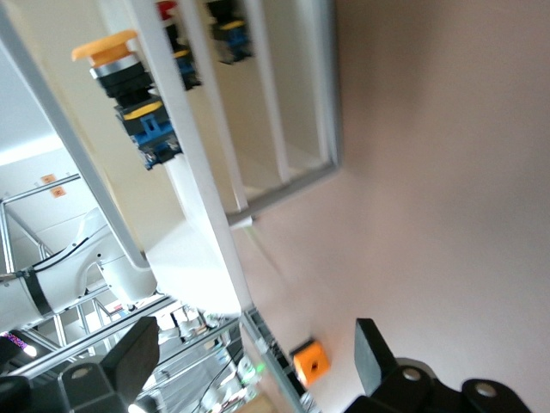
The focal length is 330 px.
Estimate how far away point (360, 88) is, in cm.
36.3
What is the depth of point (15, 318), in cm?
60.8
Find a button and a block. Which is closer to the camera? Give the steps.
Button: at (113, 64), depth ≈ 22.0 cm
Block: at (310, 361), depth ≈ 87.3 cm
Depths: 22.0 < 87.3
Closer to the camera: button
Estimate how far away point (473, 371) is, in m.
0.394
